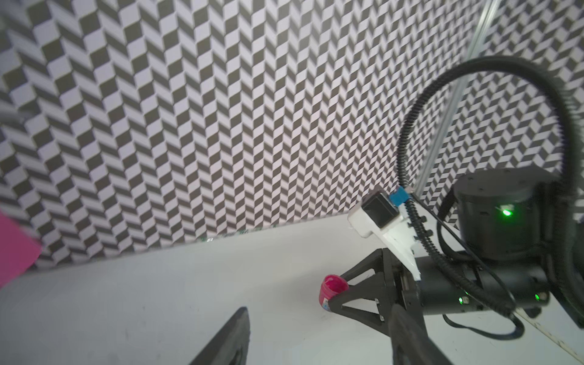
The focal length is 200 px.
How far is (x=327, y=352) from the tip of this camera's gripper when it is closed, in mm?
317

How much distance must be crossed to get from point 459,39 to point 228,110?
2.228ft

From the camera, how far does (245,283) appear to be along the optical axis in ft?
1.422

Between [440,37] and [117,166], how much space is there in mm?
841

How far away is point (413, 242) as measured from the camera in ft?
0.736

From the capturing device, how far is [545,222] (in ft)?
0.554

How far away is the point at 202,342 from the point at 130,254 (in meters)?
0.278

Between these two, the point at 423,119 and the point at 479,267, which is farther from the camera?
the point at 423,119

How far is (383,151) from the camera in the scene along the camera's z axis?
0.679m

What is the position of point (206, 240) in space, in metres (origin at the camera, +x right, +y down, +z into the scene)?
(-0.267, 0.109, 0.527)

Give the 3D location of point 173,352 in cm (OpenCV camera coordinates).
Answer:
(-21.2, 22.8, 31.6)

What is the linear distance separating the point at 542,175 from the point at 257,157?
47.9 cm

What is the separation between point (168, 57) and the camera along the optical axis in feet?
1.190

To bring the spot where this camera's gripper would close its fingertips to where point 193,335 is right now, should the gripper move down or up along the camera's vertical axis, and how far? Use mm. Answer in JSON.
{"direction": "down", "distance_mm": 169}

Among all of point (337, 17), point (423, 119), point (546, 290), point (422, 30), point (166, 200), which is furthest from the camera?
point (423, 119)

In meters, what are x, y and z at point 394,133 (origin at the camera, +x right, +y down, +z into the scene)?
(0.276, -0.190, 0.662)

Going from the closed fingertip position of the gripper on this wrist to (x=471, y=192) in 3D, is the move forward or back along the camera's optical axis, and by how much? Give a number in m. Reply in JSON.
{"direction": "forward", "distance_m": 0.089}

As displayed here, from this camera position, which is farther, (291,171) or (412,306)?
(291,171)

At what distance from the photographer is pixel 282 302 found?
40.8 cm

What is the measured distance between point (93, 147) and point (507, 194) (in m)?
0.605

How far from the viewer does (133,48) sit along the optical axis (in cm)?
34.0

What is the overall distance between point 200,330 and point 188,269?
0.464ft

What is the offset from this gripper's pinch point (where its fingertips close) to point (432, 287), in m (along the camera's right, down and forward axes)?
(0.124, 0.036, 0.112)

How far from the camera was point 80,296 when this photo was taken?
0.370m

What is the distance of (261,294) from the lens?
41.8cm

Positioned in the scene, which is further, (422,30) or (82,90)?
(422,30)

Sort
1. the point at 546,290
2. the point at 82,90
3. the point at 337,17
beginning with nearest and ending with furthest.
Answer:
the point at 546,290
the point at 82,90
the point at 337,17
